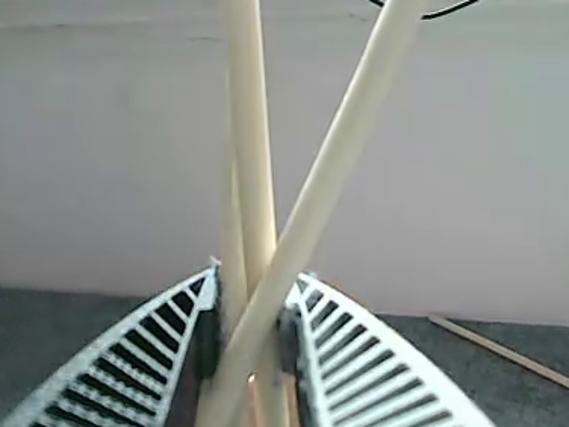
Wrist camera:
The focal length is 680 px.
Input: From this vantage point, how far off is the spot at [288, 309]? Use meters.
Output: 0.13 m
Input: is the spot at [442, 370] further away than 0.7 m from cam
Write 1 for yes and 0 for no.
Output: 0
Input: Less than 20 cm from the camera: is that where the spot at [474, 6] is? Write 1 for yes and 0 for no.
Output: 0
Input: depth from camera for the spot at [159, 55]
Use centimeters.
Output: 44 cm
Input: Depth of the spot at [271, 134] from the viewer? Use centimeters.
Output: 46 cm
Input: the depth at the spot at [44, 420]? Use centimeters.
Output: 9 cm
